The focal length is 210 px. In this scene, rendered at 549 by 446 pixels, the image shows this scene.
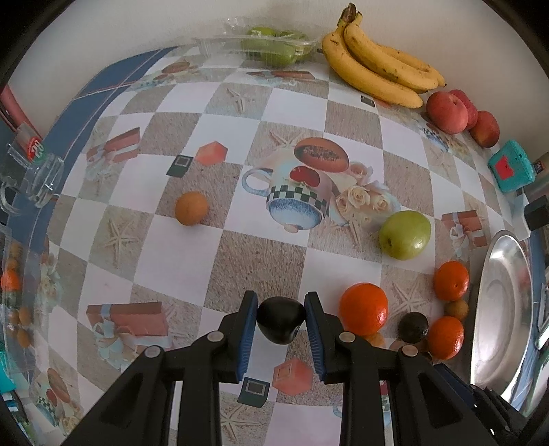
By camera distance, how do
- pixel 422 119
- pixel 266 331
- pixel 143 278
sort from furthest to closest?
pixel 422 119 > pixel 143 278 > pixel 266 331

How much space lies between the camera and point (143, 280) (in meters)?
0.14

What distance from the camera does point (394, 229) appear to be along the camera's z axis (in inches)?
5.51

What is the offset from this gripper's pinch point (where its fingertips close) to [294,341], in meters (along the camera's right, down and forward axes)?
(0.012, 0.039, 0.011)

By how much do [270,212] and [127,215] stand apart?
135mm

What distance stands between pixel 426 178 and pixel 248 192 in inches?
7.78

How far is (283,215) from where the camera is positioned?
168mm

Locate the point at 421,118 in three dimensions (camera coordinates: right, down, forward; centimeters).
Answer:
(22.0, -18.8, 22.7)

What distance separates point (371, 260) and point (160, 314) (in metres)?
0.18

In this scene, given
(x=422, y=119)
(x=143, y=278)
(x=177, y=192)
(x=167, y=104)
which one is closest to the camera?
(x=143, y=278)

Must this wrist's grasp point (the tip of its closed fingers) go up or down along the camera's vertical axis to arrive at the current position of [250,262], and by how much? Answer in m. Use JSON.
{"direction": "up", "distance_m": 0.019}

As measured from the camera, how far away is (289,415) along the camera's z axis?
0.12 metres

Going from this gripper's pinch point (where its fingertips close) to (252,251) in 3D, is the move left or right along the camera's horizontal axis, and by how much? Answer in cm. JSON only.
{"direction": "left", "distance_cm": 1.9}

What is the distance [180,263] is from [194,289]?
0.02 meters

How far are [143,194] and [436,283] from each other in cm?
28.5

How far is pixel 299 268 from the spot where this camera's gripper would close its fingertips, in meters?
0.03

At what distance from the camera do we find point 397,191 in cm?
18.2

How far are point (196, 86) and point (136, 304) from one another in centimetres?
26.0

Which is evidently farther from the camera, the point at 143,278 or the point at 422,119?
the point at 422,119

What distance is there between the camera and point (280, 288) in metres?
0.15

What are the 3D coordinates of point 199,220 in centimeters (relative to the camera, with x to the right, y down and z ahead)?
(-6.0, -1.6, 15.2)

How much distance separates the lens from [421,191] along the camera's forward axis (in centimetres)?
18.5

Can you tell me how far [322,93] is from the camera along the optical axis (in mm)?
212

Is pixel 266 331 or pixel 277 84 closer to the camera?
pixel 266 331

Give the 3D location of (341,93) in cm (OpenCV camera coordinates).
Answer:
(8.3, -19.2, 21.6)

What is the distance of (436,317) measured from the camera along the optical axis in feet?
0.50

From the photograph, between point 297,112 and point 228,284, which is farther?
point 297,112
